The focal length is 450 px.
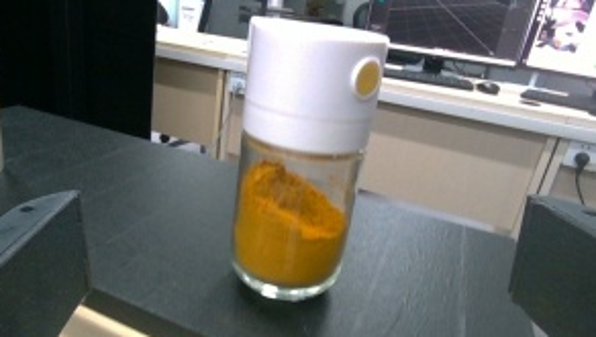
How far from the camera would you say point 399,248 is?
0.291 metres

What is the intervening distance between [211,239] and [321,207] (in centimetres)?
8.2

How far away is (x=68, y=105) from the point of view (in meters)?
1.417

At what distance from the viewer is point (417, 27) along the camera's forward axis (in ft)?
7.254

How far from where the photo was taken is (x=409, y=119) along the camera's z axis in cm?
172.9

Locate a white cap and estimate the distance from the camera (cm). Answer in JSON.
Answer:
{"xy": [307, 86], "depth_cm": 20.0}

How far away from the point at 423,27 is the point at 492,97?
0.577 metres

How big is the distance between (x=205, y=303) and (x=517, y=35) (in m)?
2.231

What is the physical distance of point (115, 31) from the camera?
138.7cm

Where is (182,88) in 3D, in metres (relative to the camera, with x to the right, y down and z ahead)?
(-0.487, -0.335, 1.835)

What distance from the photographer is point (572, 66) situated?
199.1cm

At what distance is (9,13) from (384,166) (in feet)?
4.569

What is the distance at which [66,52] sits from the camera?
136.3 centimetres

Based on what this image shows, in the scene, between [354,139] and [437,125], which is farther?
[437,125]

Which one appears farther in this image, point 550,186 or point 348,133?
point 550,186

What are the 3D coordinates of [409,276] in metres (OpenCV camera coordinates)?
(0.063, 0.062, 0.258)

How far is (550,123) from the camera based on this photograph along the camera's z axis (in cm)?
158.2

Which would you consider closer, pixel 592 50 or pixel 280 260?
pixel 280 260

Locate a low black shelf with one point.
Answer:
[131, 197]
